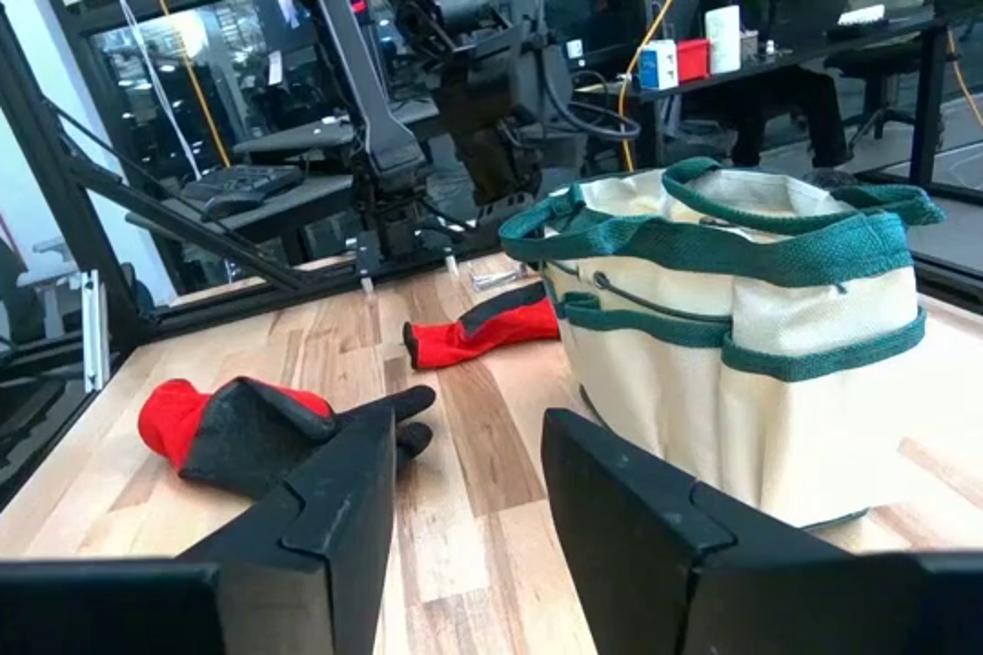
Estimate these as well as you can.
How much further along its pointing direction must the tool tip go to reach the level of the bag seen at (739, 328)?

11.4 centimeters.

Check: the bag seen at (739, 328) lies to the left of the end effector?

no

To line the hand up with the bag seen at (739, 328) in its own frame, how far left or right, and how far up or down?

11.2 centimeters right and 2.3 centimeters down.

